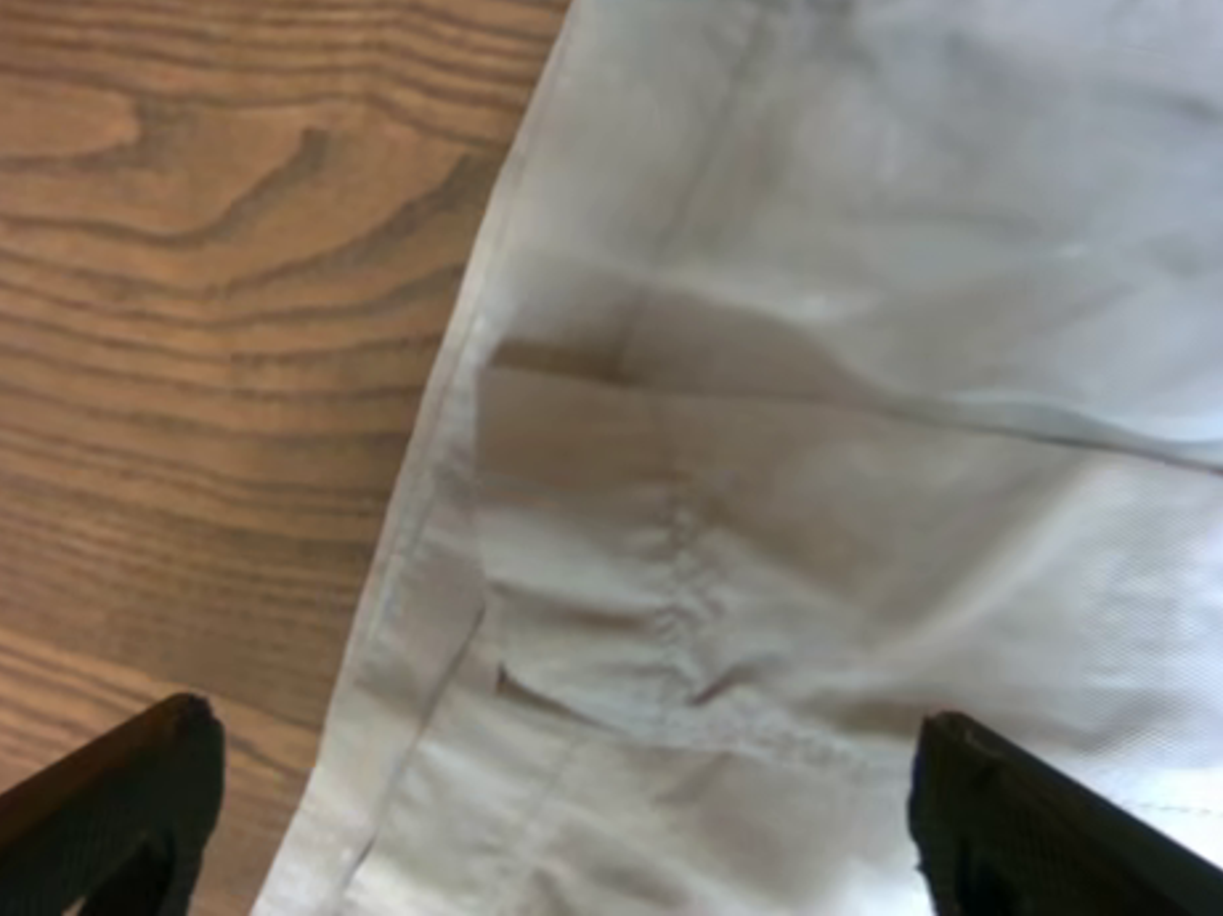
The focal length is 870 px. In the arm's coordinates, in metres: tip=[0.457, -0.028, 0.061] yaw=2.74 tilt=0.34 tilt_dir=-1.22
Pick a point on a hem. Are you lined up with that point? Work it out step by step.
Hem: at (587, 519)
Where the gripper would land: (654, 553)
Offset right in the image ~ -0.012 m
Offset up in the image ~ 0.006 m
Image right, in the arm's axes = (cos(yaw), sin(yaw)) = (cos(2.74), sin(2.74)) = (-0.920, 0.391)
Image up, in the arm's axes = (-sin(yaw), cos(yaw)) = (-0.391, -0.920)
Move = offset right * image right + offset up * image up = -0.012 * (-0.920, 0.391) + 0.006 * (-0.391, -0.920) = (0.009, -0.010) m
Goal = tip + move = (0.457, -0.028) + (0.009, -0.010) = (0.466, -0.038) m
Length of the move = sqrt(0.009**2 + (-0.010)**2) = 0.013 m
Lined up (within 0.02 m)? 0.013 < 0.02, so yes
